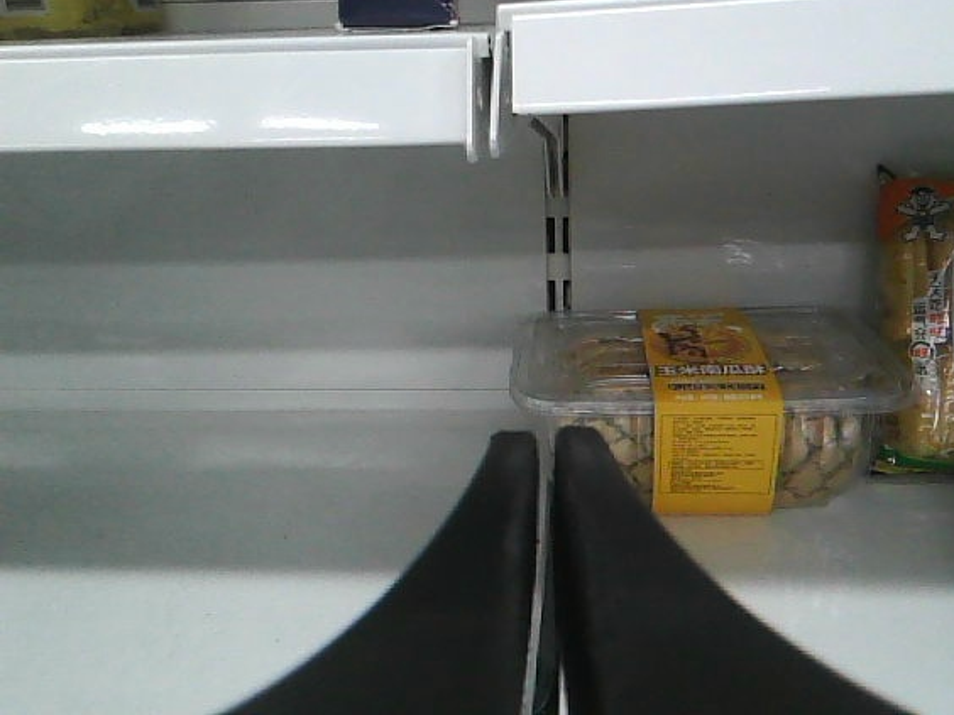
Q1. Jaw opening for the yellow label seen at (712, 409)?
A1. 0.075 m

